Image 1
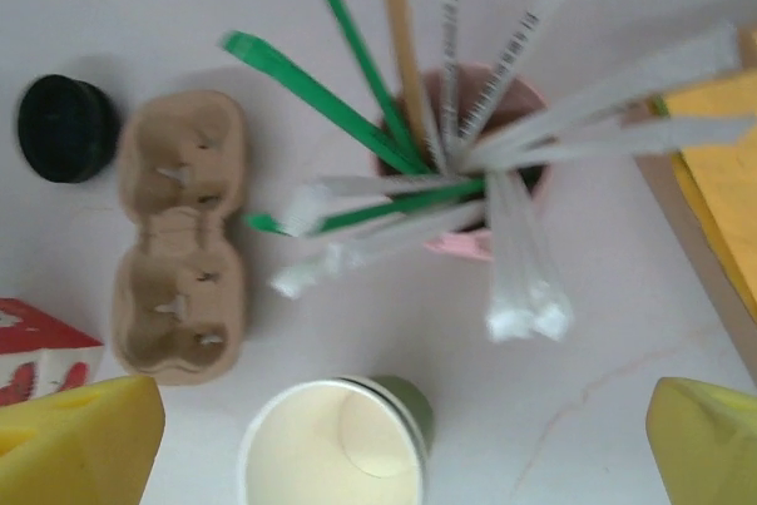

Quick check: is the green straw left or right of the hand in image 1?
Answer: Left
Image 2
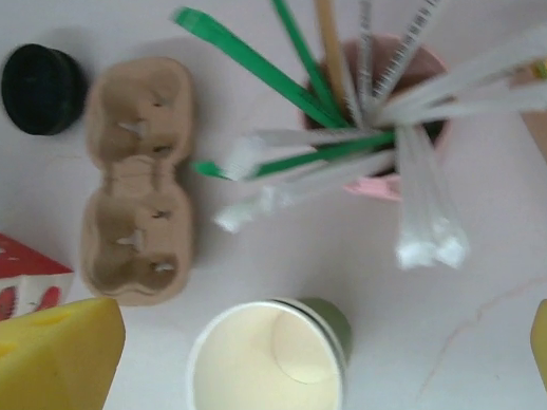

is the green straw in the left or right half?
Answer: Left
